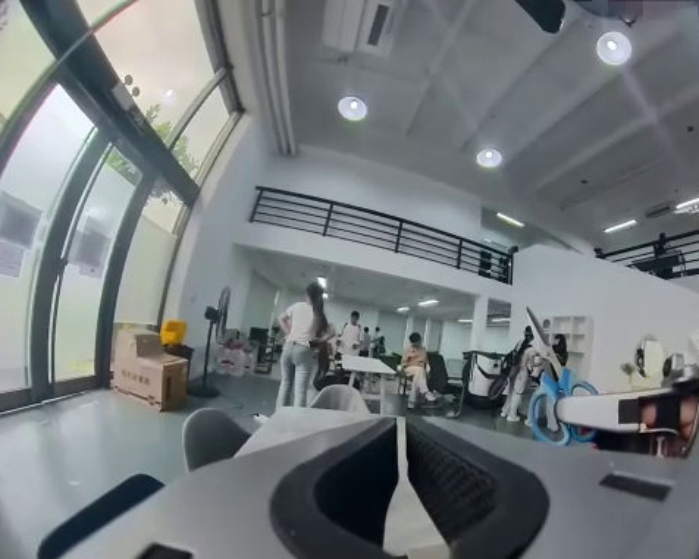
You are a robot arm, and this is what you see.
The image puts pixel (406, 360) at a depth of 3.6 m.
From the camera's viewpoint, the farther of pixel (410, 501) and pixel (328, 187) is pixel (328, 187).
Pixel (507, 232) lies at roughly 5.4 m from the camera.
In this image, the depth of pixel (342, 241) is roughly 4.2 m.
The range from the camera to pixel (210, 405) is 2.2 m.
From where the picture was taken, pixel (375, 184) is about 4.7 m away.
